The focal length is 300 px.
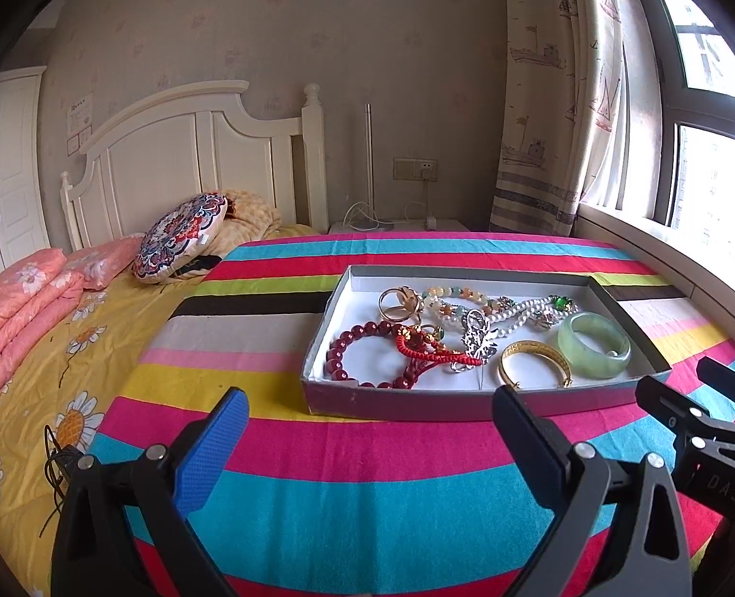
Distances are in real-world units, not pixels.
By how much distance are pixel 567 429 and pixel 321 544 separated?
0.544 ft

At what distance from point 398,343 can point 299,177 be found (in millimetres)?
994

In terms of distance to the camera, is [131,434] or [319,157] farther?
[319,157]

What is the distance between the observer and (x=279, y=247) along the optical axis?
1.526 feet

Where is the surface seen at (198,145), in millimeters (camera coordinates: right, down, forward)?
(-668, -609, 918)

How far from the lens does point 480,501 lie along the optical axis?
12.1cm

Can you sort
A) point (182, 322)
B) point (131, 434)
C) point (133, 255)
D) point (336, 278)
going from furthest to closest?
point (133, 255) → point (336, 278) → point (182, 322) → point (131, 434)

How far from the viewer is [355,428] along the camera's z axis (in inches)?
6.70

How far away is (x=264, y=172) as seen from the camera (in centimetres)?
99.8

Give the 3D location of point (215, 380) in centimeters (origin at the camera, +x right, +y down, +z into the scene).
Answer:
(-12.1, 6.4, 20.7)

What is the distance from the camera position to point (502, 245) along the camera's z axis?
45.3 centimetres

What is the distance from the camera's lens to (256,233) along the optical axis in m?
0.91

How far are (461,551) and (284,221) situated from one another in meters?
1.15

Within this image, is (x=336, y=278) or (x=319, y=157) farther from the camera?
(x=319, y=157)

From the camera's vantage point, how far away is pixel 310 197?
1.04 metres

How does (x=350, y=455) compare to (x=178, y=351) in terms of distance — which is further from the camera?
(x=178, y=351)

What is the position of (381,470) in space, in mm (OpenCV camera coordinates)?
(8, 95, 144)

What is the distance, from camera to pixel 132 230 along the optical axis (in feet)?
3.46

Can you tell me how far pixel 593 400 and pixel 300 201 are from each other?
3.593ft

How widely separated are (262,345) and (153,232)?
0.84 meters

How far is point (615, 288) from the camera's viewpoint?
317 millimetres

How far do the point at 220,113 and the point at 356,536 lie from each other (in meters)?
1.25

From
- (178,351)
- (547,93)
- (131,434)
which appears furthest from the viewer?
(547,93)
